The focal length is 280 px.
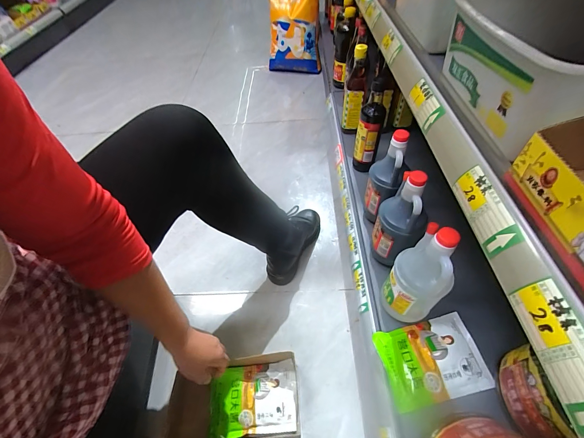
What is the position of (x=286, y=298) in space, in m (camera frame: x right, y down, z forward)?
(-0.014, 0.206, 0.726)

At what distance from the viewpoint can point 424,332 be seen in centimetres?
49.6

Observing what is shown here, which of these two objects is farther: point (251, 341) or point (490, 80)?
point (251, 341)

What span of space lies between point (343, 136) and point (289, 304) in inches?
21.21

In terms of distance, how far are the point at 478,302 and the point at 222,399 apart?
0.527m

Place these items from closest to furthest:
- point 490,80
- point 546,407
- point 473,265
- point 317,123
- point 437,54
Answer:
point 490,80, point 546,407, point 437,54, point 473,265, point 317,123

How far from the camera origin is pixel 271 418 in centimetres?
52.4

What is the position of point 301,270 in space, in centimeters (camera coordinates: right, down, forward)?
(2.7, 14.2, 77.2)

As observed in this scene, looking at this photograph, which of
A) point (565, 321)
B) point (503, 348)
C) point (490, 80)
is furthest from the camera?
point (503, 348)

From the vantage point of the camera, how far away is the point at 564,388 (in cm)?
19.1

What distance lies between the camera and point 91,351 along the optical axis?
1.253ft

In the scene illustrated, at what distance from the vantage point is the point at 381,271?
58.5 centimetres

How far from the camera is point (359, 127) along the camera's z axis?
0.685 meters

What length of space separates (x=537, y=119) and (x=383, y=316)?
1.332 feet

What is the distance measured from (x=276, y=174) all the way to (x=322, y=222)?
11.51 inches

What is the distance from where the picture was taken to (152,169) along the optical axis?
1.780 feet

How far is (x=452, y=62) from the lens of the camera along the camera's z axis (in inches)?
12.97

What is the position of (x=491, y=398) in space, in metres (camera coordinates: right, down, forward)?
(0.312, 0.281, 0.439)

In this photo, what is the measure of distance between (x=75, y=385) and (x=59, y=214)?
0.791ft

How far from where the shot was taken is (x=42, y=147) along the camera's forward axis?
23.6cm

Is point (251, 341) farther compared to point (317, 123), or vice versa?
point (317, 123)

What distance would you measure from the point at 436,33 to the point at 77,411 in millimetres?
676

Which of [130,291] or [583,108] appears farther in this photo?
[130,291]
